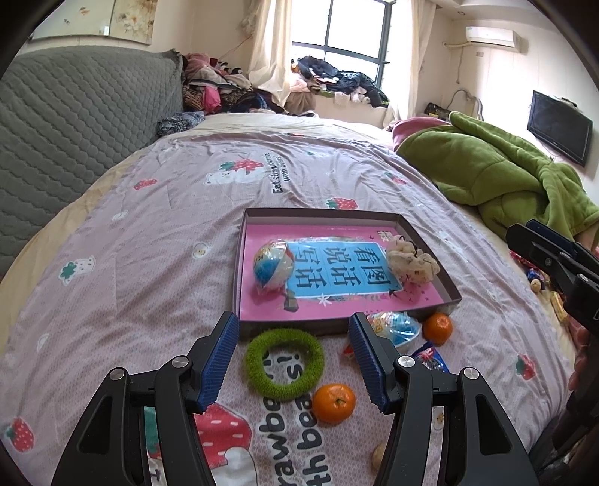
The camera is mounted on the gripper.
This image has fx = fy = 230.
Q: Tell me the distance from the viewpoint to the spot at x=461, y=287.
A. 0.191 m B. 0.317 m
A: B
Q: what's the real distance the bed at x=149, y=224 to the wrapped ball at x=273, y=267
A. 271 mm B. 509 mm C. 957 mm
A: A
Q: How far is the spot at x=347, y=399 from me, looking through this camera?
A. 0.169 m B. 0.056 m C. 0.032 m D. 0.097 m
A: A
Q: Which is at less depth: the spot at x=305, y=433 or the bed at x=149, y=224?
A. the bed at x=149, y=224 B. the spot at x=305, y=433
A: B
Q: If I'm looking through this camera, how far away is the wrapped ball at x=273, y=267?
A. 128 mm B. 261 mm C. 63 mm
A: B
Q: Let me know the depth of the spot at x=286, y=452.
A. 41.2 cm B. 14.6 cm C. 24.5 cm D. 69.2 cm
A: B
